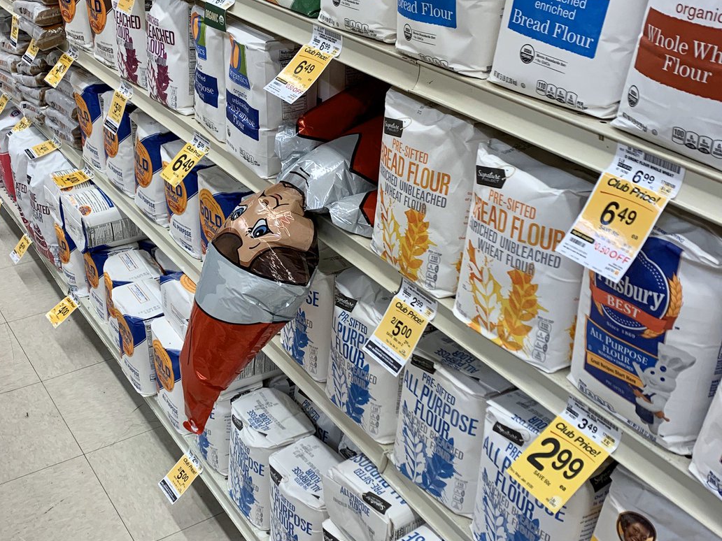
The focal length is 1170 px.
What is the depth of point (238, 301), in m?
1.55
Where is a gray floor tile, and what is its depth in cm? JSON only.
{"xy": [32, 535], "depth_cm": 215.7}
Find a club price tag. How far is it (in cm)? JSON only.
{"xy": [621, 212], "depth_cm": 113.2}
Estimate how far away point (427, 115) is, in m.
1.34
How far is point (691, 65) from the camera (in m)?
1.06
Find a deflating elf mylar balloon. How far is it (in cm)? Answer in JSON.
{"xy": [245, 292], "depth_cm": 154.1}
